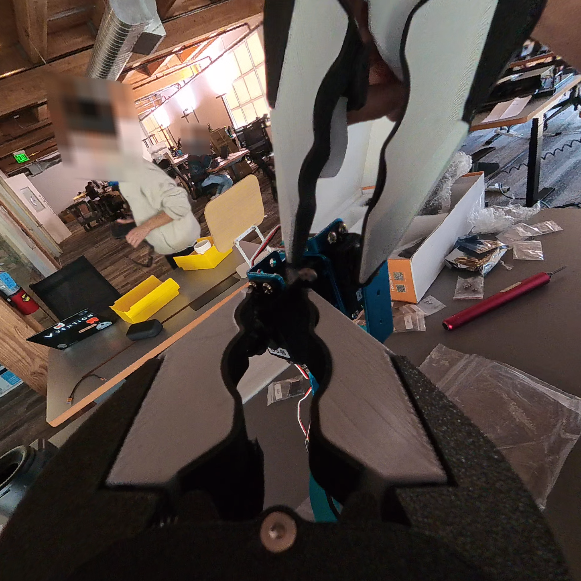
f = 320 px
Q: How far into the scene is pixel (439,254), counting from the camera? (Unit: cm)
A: 58.2
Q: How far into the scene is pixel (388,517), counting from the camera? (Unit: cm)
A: 6.0
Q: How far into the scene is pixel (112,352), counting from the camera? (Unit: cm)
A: 141.2
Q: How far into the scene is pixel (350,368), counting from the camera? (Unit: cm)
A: 8.9
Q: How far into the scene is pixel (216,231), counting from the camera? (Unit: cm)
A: 139.5
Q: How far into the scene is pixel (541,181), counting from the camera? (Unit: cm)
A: 295.2
